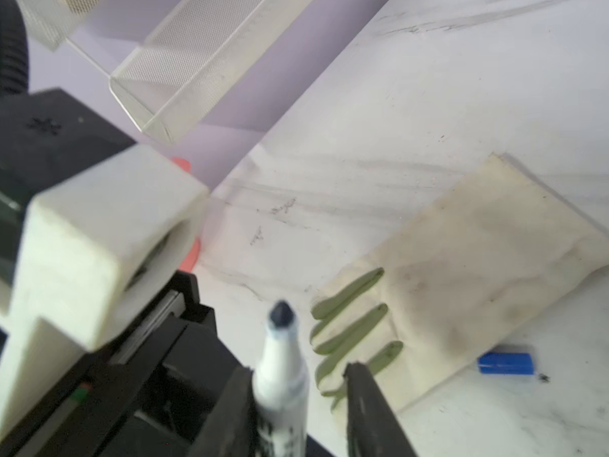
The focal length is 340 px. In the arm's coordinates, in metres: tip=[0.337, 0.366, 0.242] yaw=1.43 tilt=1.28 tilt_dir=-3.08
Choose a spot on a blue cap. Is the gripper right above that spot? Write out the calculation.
Blue cap: at (498, 364)
Going straight down, the gripper lands at: (293, 383)
Gap right in the picture ≈ 0.037 m
Gap up in the picture ≈ 0.053 m
Picture right, in the arm's axes = (cos(yaw), sin(yaw)) = (cos(1.43), sin(1.43)) = (0.140, 0.990)
Picture up, in the arm's axes = (-sin(yaw), cos(yaw)) = (-0.990, 0.140)
Move = gap right × picture right + gap up × picture up = 0.037 × (0.140, 0.990) + 0.053 × (-0.990, 0.140) = (-0.047, 0.044) m
New position = tip + move = (0.337, 0.366) + (-0.047, 0.044) = (0.290, 0.410) m
Length of the move = √((-0.047)² + 0.044²) = 0.064 m
Lined up (within 0.02 m)? 0.064 ≥ 0.02, so no
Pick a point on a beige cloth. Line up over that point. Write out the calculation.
Beige cloth: at (498, 250)
Going straight down, the gripper lands at: (293, 383)
Gap right in the picture ≈ 0.067 m
Gap up in the picture ≈ 0.132 m
Picture right, in the arm's axes = (cos(yaw), sin(yaw)) = (cos(1.43), sin(1.43)) = (0.140, 0.990)
Picture up, in the arm's axes = (-sin(yaw), cos(yaw)) = (-0.990, 0.140)
Move = gap right × picture right + gap up × picture up = 0.067 × (0.140, 0.990) + 0.132 × (-0.990, 0.140) = (-0.121, 0.085) m
New position = tip + move = (0.337, 0.366) + (-0.121, 0.085) = (0.216, 0.451) m
Length of the move = √((-0.121)² + 0.085²) = 0.148 m
Already lined up (within 0.02 m)? 0.148 ≥ 0.02, so no
